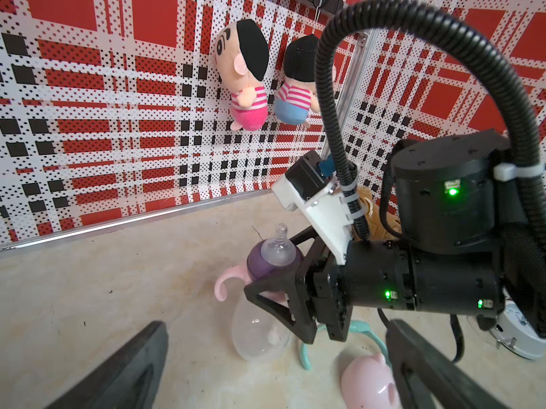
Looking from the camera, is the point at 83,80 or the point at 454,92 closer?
the point at 83,80

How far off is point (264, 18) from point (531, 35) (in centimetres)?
53.9

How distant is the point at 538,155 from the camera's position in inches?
4.02

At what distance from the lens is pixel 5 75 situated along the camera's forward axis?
0.30 metres

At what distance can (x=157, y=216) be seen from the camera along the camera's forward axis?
0.50 m

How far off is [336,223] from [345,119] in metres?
0.66

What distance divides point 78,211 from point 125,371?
0.51 m

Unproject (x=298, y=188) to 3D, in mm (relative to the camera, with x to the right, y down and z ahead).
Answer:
(21, -13, 191)

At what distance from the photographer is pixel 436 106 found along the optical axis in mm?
589

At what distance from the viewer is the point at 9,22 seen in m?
0.28

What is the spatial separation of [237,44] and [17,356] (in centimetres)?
47.8

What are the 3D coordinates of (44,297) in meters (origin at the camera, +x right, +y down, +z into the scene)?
(-0.315, 0.120, 0.321)

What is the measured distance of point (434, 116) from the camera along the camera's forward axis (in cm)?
59.6

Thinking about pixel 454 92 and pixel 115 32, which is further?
pixel 454 92

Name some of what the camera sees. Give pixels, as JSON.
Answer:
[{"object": "collared pink-handled bottle", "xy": [259, 329]}]

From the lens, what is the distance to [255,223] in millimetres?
555

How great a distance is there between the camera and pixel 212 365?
29.6cm

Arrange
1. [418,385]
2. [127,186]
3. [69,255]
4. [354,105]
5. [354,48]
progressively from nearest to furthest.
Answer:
[418,385], [69,255], [127,186], [354,48], [354,105]
